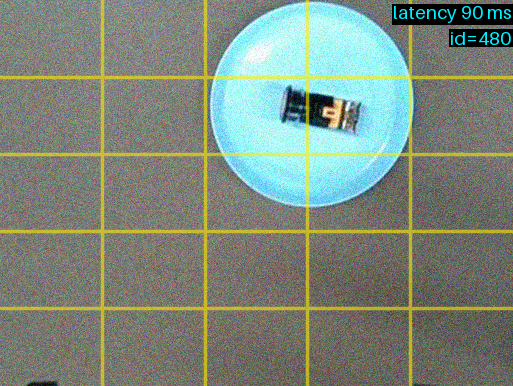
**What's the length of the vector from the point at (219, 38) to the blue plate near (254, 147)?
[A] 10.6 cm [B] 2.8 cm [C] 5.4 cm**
A

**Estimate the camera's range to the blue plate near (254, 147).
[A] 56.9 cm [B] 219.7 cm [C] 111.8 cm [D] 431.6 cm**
A

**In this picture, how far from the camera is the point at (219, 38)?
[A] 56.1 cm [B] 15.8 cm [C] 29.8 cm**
A

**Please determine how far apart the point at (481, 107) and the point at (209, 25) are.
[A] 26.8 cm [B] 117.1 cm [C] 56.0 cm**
A

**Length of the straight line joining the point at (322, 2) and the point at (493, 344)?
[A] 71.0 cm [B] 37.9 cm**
B

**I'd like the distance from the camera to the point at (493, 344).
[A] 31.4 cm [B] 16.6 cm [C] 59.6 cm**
C

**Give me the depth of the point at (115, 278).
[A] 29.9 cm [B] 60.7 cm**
B

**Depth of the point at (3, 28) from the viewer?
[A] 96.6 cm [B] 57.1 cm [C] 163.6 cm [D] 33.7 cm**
B

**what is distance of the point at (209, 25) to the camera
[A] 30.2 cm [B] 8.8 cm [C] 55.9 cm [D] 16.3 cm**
C

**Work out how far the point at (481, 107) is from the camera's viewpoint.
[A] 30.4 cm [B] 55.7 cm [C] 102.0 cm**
B

